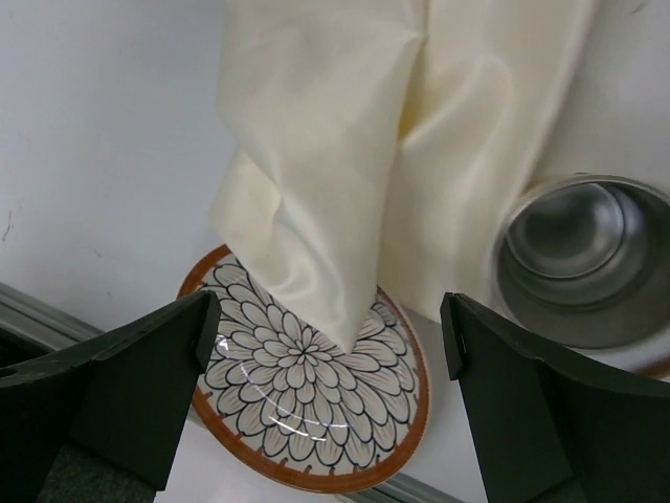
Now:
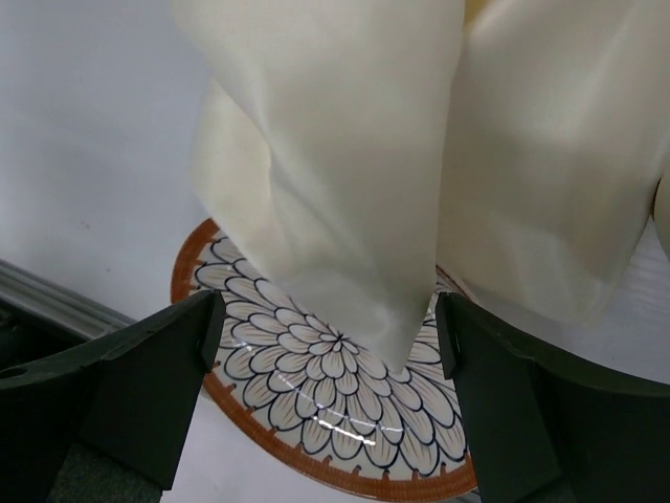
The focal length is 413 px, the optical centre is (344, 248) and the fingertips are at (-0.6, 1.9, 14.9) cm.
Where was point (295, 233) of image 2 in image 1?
[286, 257]
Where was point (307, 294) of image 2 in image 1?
[288, 298]
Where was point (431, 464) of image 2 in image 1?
[369, 458]
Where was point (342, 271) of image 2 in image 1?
[317, 283]
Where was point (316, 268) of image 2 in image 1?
[299, 282]
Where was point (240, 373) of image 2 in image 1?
[217, 383]
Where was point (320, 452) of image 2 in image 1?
[278, 455]
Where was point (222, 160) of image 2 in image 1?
[238, 205]
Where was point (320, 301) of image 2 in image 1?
[297, 302]
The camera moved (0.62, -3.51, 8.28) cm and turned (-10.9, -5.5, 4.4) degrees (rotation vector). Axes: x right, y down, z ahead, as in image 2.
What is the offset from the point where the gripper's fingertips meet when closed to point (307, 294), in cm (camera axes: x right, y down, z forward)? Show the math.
In image 1: (288, 298)
Lens distortion: small
Without the rotation = (288, 298) rotated by (10.9, 5.5, -4.4) degrees = (329, 222)
Shift in y = 222 - 294 = -72 px
Pixels from centre = 222 - 248 = -26 px
Depth = (focal length × move down - pixels from centre × move ahead) / shift = (413 × (-3.51) - (-26) × 8.28) / (-72) = (-1449.63 - (-215.28)) / (-72) = -1234.35 / (-72) = 17.1 cm
Right of the camera = (x - centre x) × depth / focal length = (307 - 344) × 17.1 / 413 = -1.5 cm
Down from the camera = (y - centre y) × depth / focal length = (294 - 248) × 17.1 / 413 = 1.9 cm
From the fingertips = (right, down, depth) - fingertips = (-1.5, 1.9, 17.1) - (-0.6, 1.9, 14.9) = (-0.9, 0.0, 2.2) cm
If I closed now, would that point be between the fingertips? maybe
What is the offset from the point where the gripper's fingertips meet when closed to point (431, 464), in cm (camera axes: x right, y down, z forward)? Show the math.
In image 1: (369, 458)
Lens distortion: small
Without the rotation = (369, 458) rotated by (10.9, 5.5, -4.4) degrees = (418, 365)
Shift in y = 365 - 464 = -99 px
Pixels from centre = 365 - 248 = 117 px
Depth = (focal length × move down - pixels from centre × move ahead) / shift = (413 × (-3.51) - 117 × 8.28) / (-99) = (-1449.63 - 968.76) / (-99) = -2418.39 / (-99) = 24.4 cm
Right of the camera ≈ 5.2 cm
Down from the camera ≈ 12.9 cm
From the fingertips = (right, down, depth) - fingertips = (5.2, 12.9, 24.4) - (-0.6, 1.9, 14.9) = (5.8, 11.0, 9.5) cm
If I closed now, would that point be between the fingertips? no
